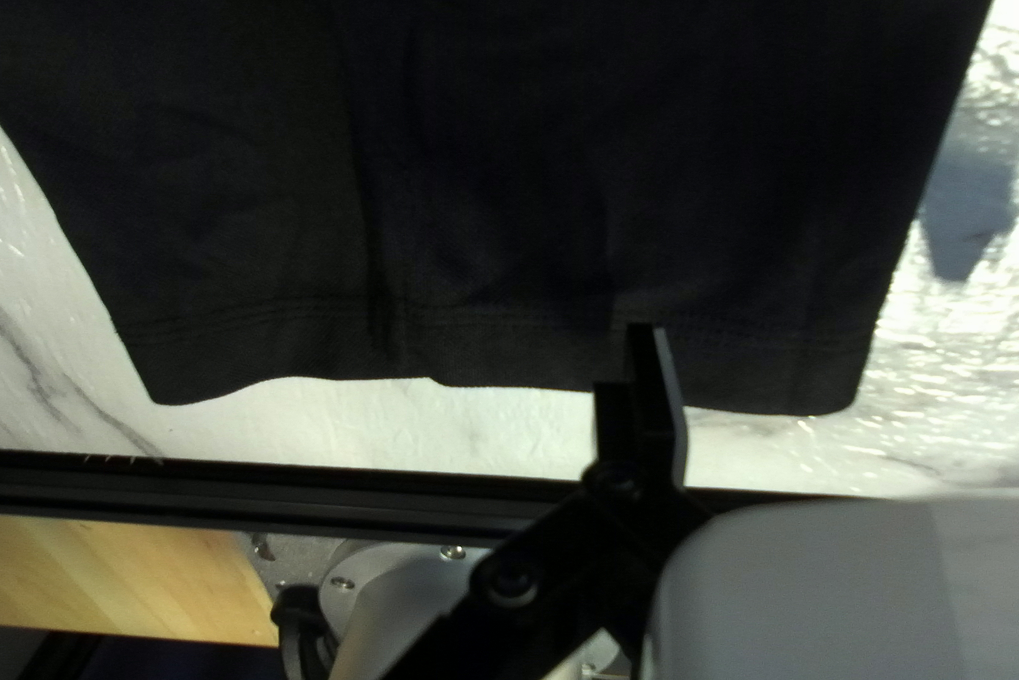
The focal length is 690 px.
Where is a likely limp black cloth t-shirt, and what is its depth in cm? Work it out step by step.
Location: (378, 187)
Endpoints: (52, 207), (915, 207)
Span in the image = 915 - 52 = 863 px
Actual span ≈ 19.5 cm
Depth = focal length · actual span / span in the image = 690 · 19.5 / 863 = 15.6 cm
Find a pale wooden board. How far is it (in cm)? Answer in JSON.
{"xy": [60, 575], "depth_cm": 32.9}
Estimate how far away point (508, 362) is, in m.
0.174
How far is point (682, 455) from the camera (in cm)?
11.8
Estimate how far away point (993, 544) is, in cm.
7.7
